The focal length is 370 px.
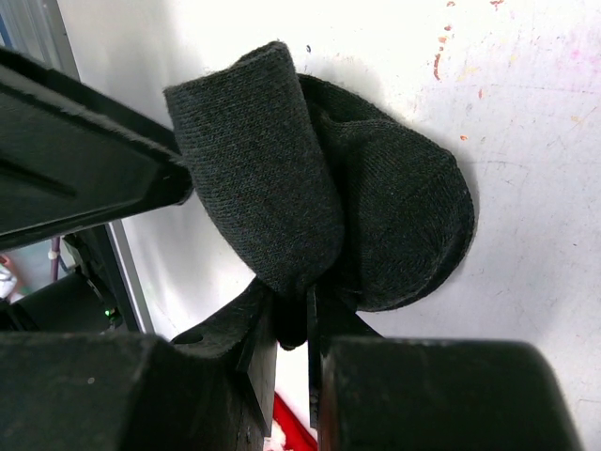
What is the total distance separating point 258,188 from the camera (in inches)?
3.98

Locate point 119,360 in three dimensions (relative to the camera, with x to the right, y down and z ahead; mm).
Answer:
(-17, 12, 32)

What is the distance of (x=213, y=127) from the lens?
94 millimetres

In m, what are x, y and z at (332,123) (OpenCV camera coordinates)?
(0.008, -0.030, 0.112)

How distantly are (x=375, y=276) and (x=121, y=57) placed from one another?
0.169 metres

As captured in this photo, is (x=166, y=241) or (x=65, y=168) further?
(x=166, y=241)

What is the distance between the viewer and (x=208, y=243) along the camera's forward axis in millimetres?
212

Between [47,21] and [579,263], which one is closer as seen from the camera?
[579,263]

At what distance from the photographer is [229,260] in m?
0.206

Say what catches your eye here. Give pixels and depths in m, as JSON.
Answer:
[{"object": "tabletop", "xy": [535, 122], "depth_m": 0.093}]

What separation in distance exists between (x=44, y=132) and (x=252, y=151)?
55 millimetres

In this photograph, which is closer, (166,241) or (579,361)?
(579,361)

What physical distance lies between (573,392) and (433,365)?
0.121m

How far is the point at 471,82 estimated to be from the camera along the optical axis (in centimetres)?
9.7

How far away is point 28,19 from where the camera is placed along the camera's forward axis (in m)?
0.221

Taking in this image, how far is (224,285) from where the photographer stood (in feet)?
0.727

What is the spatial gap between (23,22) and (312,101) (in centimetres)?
22.0

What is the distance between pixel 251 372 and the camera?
6.3 cm
